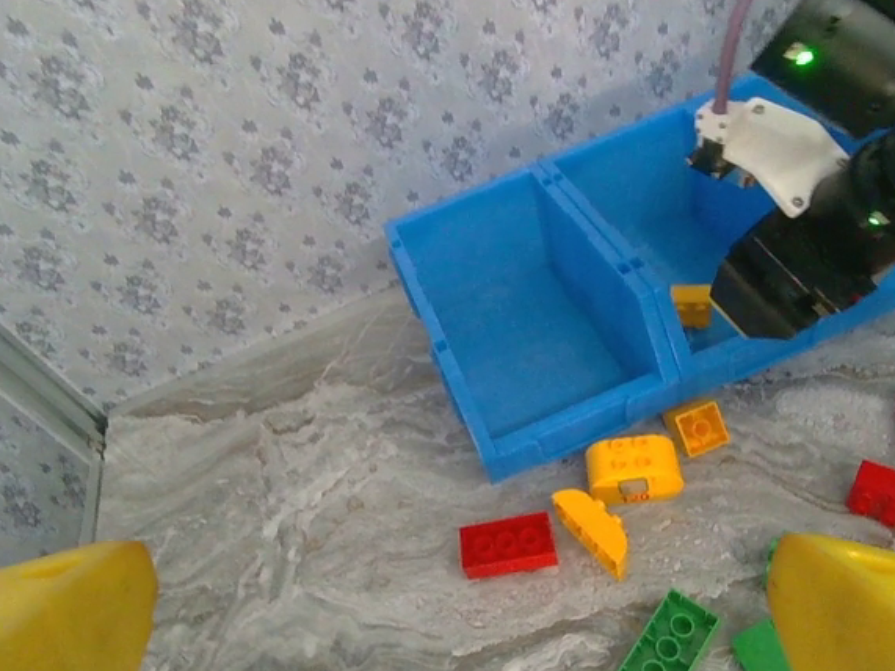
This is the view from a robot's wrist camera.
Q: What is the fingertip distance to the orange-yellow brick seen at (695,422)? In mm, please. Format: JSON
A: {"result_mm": 394}
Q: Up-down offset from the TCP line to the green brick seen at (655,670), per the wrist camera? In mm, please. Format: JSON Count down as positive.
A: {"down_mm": 252}
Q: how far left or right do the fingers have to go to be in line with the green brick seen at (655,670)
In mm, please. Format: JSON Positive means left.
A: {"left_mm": -116}
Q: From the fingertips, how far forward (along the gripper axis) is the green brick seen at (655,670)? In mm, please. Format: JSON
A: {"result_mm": 169}
